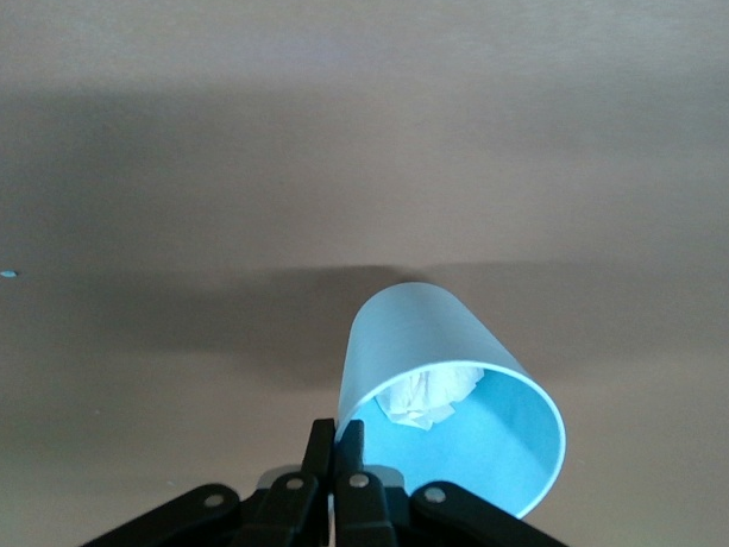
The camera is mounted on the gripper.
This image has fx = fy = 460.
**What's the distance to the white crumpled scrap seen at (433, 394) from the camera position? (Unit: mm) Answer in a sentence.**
In camera coordinates, the white crumpled scrap seen at (433, 394) has a depth of 204mm.

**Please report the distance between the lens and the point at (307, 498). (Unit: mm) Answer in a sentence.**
Looking through the camera, the point at (307, 498) is about 110mm away.

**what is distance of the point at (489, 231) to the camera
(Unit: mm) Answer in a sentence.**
The distance from the camera to the point at (489, 231) is 221mm.

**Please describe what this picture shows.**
A black gripper is positioned at the rim of a light blue cup that lies tilted with a crumpled white piece of material inside, against a plain surface.

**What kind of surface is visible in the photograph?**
A plain, greyish-beige surface

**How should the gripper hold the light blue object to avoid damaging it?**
Grip its rim gently, without squeezing hard

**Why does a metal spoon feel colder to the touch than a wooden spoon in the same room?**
Metal conducts heat away from the hand more quickly than wood does.

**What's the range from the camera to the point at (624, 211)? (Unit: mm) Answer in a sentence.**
The range from the camera to the point at (624, 211) is 216mm.

